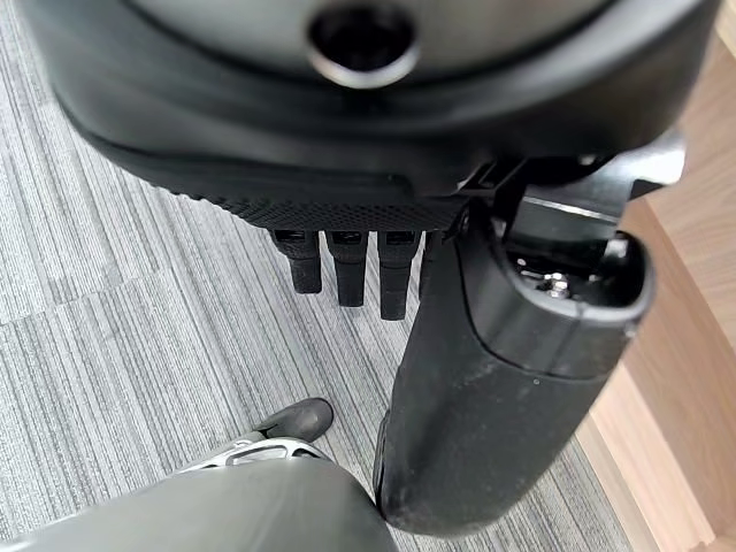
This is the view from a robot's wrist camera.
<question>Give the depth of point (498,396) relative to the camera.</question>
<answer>0.063 meters.</answer>
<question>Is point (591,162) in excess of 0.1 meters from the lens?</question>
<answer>No.</answer>
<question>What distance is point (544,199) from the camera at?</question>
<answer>0.053 meters.</answer>
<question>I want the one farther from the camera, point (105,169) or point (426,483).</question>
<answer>Point (105,169).</answer>
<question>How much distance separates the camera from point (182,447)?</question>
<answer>0.498 meters.</answer>
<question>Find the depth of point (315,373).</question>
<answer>0.541 meters.</answer>
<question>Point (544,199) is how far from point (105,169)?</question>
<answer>0.712 meters.</answer>
